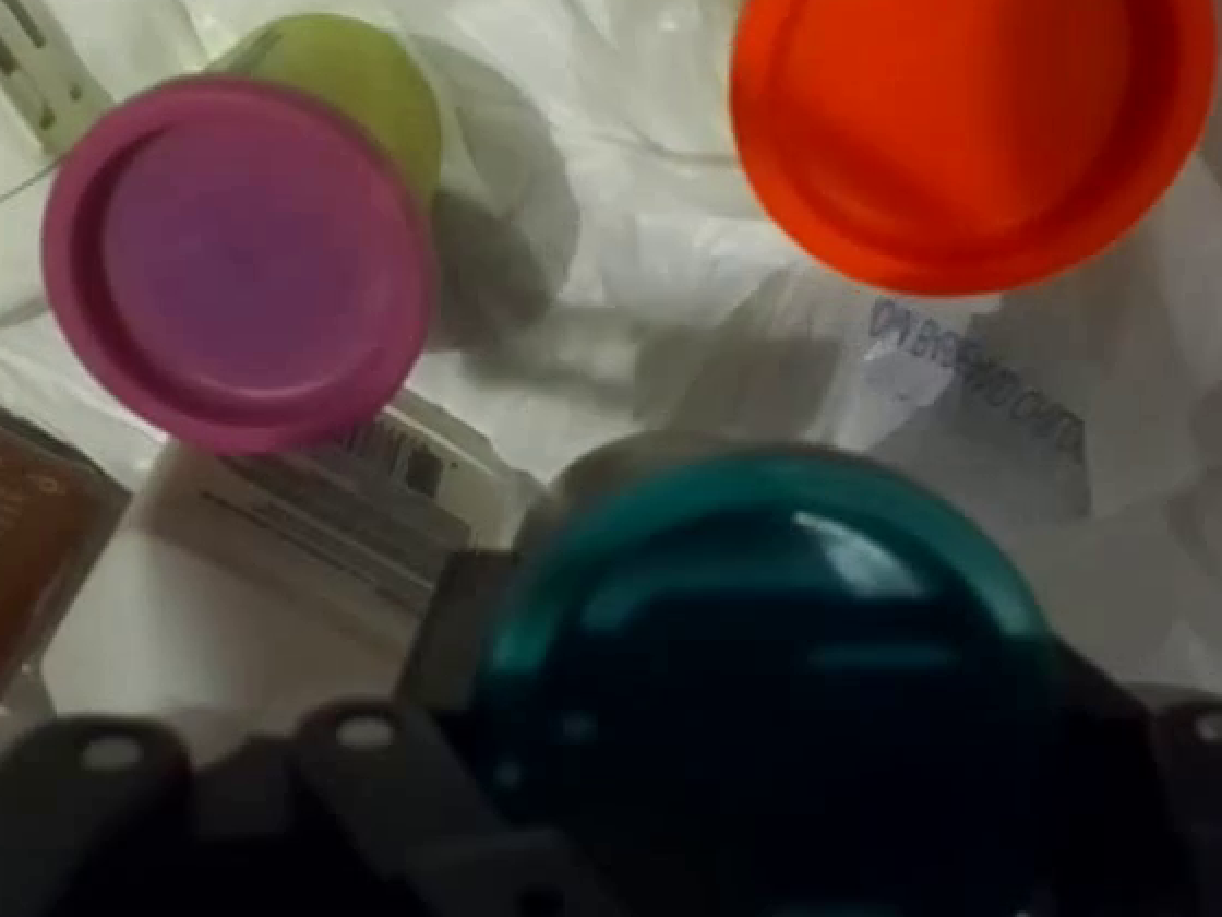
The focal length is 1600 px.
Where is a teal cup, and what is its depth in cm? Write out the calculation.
Position in the image: (767, 553)
Edge pixels: (564, 520), (1026, 906)
Span in pixels = √((1026 − 564)² + (906 − 520)²) = 602 px
True span ≈ 5.2 cm
Depth = focal length × true span ÷ span in pixels = 1600 × 5.2 ÷ 602 = 13.8 cm
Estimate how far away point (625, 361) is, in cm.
25.2
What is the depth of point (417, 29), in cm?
23.4
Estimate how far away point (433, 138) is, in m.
0.23
